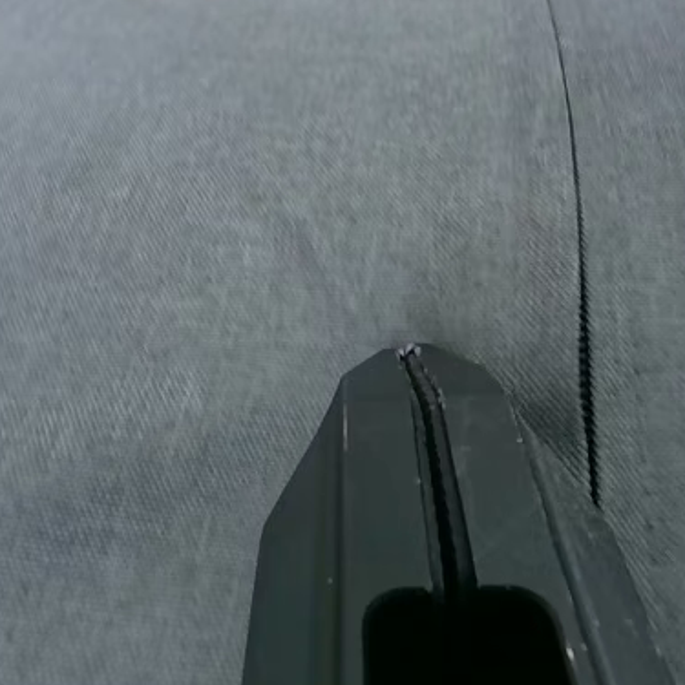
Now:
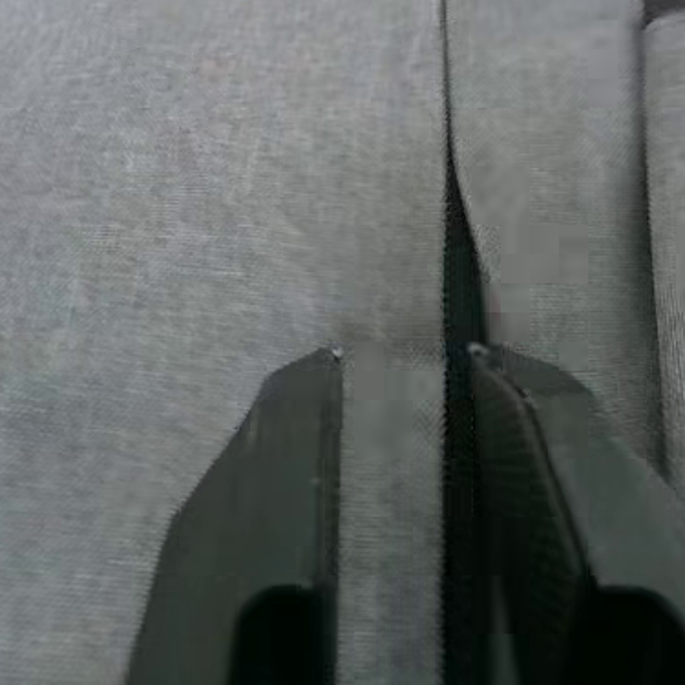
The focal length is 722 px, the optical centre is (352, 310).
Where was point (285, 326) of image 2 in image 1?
hidden
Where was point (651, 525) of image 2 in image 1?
on the gripper
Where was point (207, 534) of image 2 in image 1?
on the gripper
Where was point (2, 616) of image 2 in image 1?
out of view
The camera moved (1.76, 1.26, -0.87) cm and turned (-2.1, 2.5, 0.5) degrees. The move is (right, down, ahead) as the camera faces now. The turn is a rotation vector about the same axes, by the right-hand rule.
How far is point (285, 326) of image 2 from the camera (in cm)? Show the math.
In image 1: hidden, so can't triangulate
Depth ≈ 11.1 cm
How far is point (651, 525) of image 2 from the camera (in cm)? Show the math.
In image 1: it moves with the camera, so can't triangulate
Depth ≈ 6.1 cm
